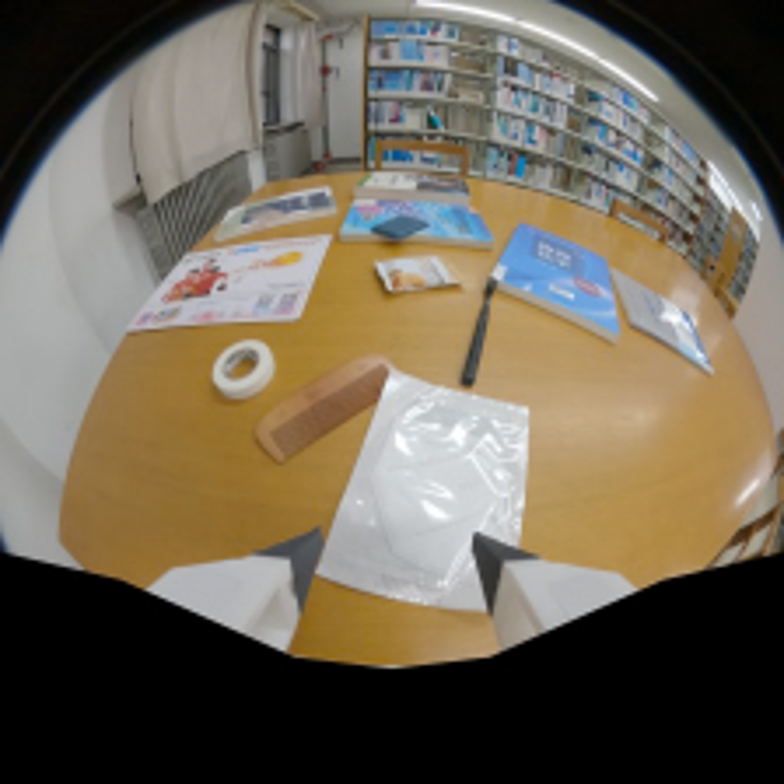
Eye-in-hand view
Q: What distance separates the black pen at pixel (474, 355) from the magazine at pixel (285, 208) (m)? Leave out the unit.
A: 0.523
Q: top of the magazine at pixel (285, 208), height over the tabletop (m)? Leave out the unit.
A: 0.019
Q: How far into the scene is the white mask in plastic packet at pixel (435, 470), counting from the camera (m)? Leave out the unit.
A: 0.229
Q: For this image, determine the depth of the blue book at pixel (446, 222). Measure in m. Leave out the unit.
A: 0.478
